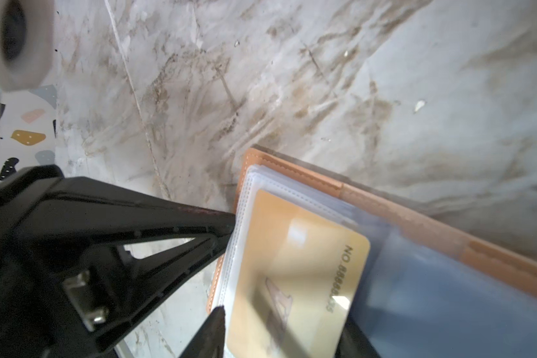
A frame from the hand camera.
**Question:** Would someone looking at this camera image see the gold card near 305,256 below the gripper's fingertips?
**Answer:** No.

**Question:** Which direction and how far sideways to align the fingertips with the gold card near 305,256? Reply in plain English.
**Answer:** Relative to the jaws, the side-to-side position of the gold card near 305,256 is 11 millimetres right.

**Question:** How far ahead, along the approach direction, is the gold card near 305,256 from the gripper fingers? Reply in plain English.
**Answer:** Along the gripper's pointing direction, the gold card near 305,256 lies ahead of the fingertips by 7 millimetres.

